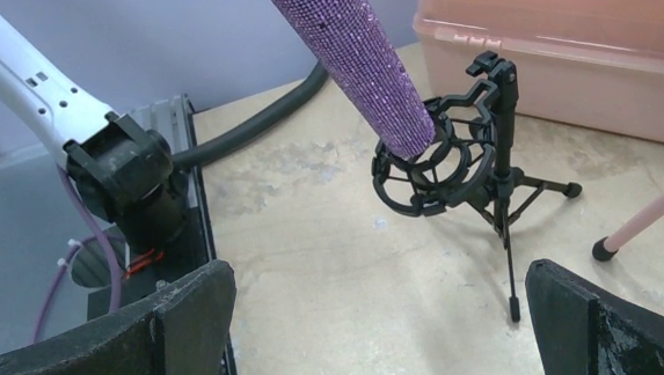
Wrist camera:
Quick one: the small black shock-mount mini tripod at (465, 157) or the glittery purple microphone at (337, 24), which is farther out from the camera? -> the small black shock-mount mini tripod
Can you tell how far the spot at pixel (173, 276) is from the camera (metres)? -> around 0.546 m
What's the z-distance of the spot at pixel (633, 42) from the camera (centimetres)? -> around 47.6 cm
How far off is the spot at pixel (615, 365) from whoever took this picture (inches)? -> around 3.4 in
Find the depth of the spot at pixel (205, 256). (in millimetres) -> around 562 mm
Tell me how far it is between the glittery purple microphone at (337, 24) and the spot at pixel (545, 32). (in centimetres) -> around 37.2 cm
